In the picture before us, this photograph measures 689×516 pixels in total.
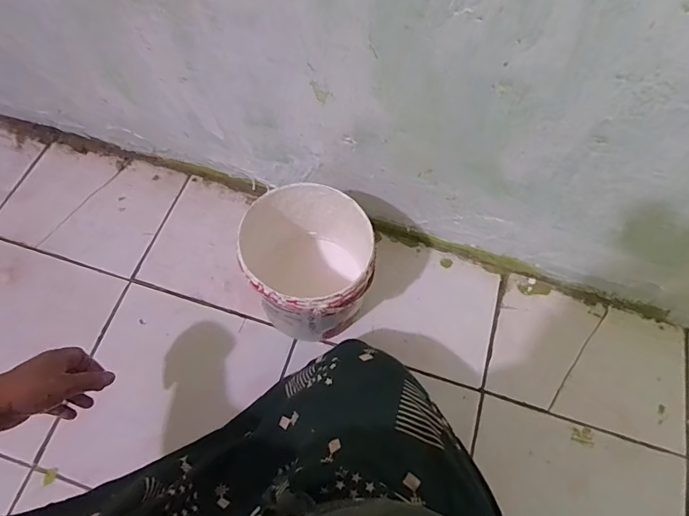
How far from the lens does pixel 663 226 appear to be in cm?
55.4

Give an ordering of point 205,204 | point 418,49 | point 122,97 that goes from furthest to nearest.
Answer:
point 205,204
point 122,97
point 418,49

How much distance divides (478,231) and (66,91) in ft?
2.425

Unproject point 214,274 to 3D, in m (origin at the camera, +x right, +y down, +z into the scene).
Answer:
(-0.223, 0.029, 0.751)

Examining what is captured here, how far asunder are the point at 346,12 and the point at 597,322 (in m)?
0.617

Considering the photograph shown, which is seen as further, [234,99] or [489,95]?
[234,99]

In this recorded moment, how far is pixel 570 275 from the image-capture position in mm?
703

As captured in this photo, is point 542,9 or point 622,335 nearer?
point 542,9

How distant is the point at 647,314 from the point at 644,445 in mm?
208

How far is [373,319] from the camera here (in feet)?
2.371

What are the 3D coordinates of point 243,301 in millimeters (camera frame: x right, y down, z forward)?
(-171, 73, 738)

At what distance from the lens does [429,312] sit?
0.727 m

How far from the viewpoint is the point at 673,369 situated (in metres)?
0.687

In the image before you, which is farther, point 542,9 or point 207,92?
point 207,92

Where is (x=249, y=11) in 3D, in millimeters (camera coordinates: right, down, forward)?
(-102, -265, 470)

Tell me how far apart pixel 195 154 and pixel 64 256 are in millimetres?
286

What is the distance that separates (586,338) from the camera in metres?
0.719

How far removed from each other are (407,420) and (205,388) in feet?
1.109

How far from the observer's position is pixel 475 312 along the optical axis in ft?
2.382

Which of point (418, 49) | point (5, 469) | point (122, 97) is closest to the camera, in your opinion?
point (418, 49)

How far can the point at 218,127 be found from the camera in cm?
68.6

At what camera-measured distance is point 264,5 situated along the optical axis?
1.494ft

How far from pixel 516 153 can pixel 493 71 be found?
0.395 feet
